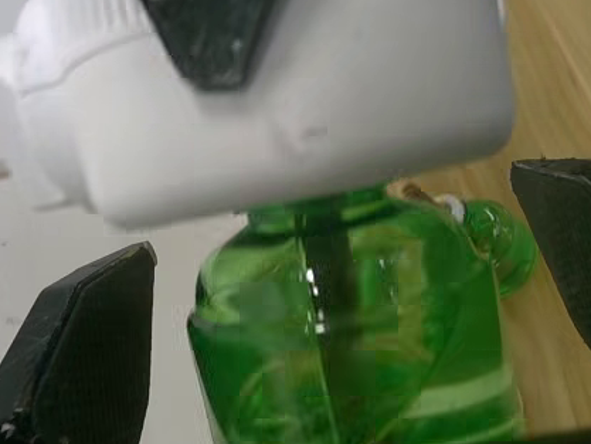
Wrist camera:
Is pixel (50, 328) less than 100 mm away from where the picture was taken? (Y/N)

Y

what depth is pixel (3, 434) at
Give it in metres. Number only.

0.062

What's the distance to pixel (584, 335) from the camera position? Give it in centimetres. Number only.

8.6

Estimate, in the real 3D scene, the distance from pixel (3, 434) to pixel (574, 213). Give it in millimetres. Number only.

79

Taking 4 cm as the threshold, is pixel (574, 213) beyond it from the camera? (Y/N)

Y

